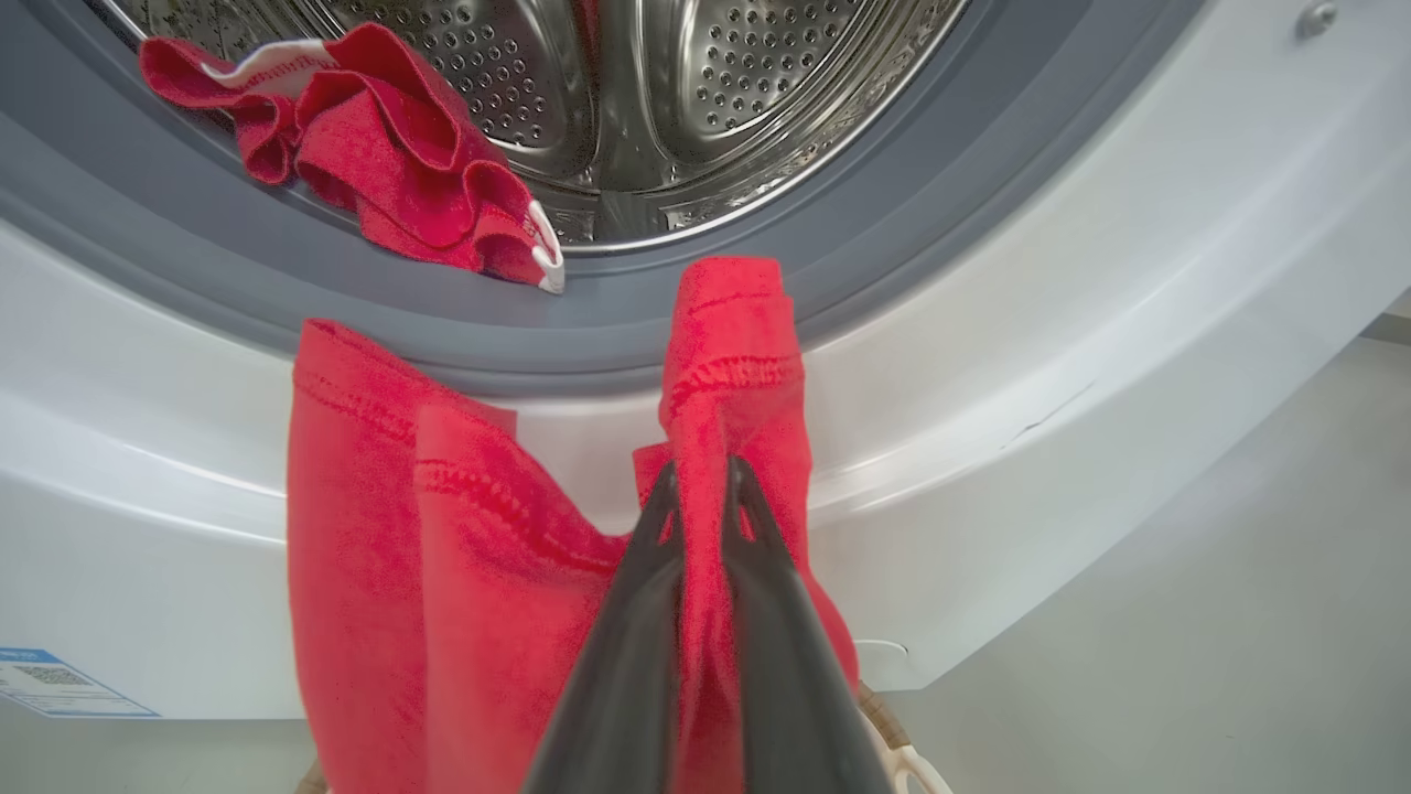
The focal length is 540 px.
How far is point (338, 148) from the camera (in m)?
0.182
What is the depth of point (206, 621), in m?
0.238
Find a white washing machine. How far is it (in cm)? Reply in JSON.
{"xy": [1089, 240], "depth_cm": 16.2}
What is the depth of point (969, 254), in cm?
16.4
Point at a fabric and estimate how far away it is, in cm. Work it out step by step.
Position in the image: (349, 117)
Edges: (332, 203), (413, 53)
Size in pixels = √((413 − 332)² + (203 − 53)²) = 170 px
Physical size ≈ 6.0 cm
Depth = focal length × physical size ÷ size in pixels = 540 × 6.0 ÷ 170 = 19.1 cm
